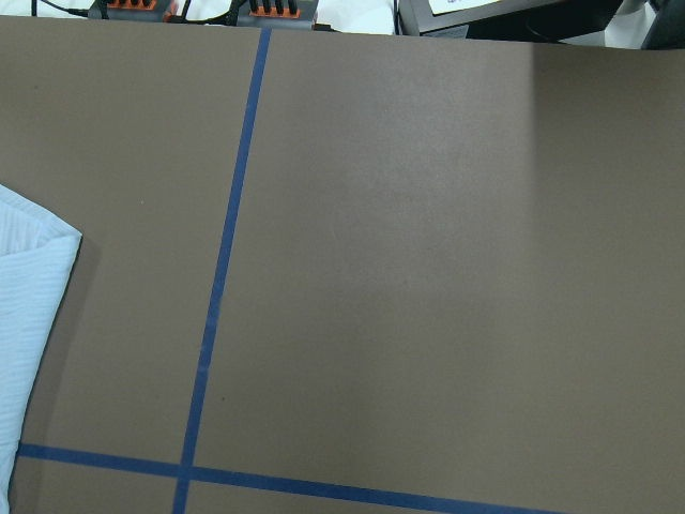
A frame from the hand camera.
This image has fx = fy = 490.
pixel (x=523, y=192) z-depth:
42 cm
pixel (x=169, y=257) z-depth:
43 cm
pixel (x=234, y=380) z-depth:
40 cm
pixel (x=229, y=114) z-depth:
46 cm
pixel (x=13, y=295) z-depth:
43 cm
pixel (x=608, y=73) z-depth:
45 cm
